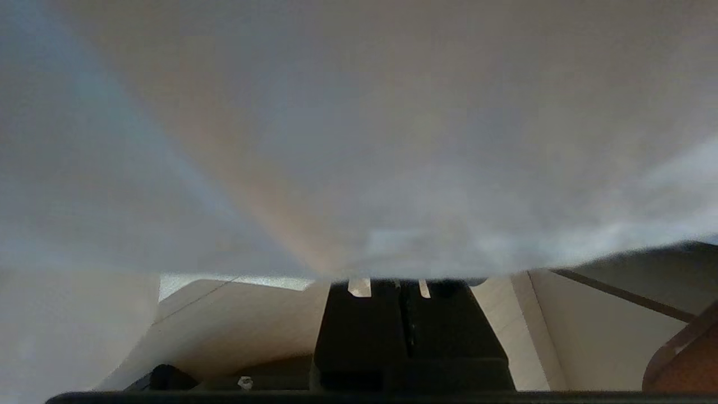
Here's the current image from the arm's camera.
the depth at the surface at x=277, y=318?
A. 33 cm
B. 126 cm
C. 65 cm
C
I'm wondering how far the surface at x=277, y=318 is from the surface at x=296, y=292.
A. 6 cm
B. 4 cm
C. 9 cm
A
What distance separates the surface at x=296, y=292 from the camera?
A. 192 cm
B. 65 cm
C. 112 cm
B
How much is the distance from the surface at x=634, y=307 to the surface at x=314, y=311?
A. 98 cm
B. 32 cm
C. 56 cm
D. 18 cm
C
